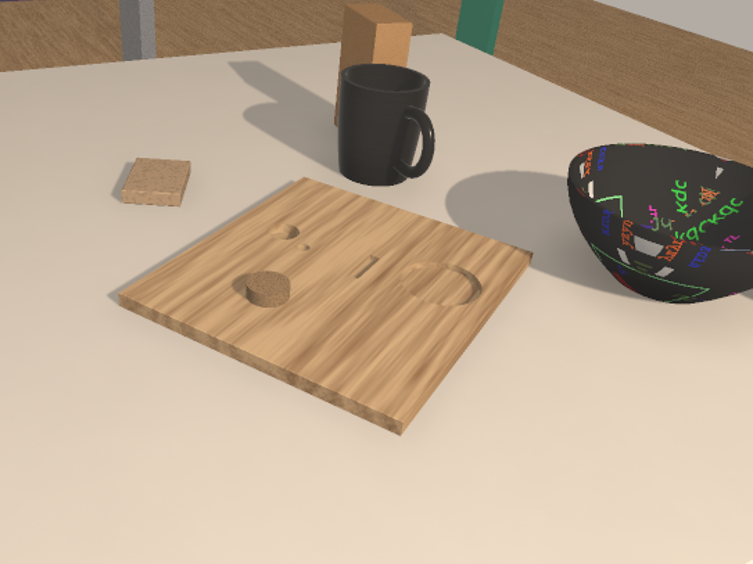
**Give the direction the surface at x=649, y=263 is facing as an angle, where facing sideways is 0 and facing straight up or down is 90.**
about 29°

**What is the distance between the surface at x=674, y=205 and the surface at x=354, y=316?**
about 29.0 cm

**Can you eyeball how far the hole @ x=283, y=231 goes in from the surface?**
about 0.8 cm

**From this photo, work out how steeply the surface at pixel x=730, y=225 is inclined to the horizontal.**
about 53°

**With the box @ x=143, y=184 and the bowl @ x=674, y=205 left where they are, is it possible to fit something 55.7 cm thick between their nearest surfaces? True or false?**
false

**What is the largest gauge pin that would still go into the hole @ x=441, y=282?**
about 5.4 cm

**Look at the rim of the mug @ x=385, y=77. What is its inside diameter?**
about 6.6 cm

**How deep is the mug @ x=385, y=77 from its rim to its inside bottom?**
about 7.6 cm

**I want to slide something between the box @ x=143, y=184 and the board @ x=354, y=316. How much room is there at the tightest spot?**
about 5.5 cm

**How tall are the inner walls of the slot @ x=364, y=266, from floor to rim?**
about 0.4 cm

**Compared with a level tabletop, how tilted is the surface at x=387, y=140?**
about 86°

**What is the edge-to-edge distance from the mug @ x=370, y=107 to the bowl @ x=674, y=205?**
about 10.4 cm

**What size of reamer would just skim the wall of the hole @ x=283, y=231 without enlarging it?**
about 2.3 cm

